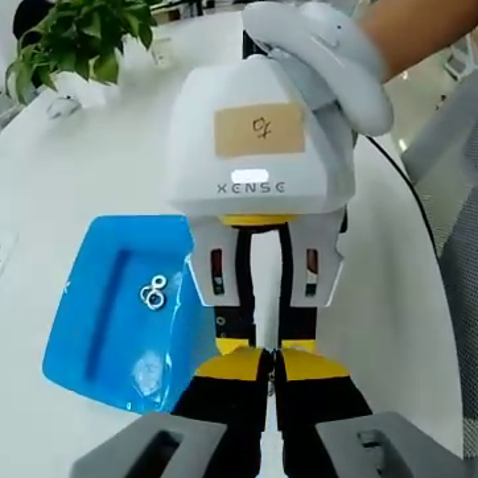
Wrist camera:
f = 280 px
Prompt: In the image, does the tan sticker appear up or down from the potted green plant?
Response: Down

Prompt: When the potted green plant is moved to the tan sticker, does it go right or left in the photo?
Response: Right

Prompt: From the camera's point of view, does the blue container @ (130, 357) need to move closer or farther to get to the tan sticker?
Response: Closer

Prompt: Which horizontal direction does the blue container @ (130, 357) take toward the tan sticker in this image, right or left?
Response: Right

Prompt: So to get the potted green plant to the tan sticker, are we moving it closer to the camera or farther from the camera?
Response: Closer

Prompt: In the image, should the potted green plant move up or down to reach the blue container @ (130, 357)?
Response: Down

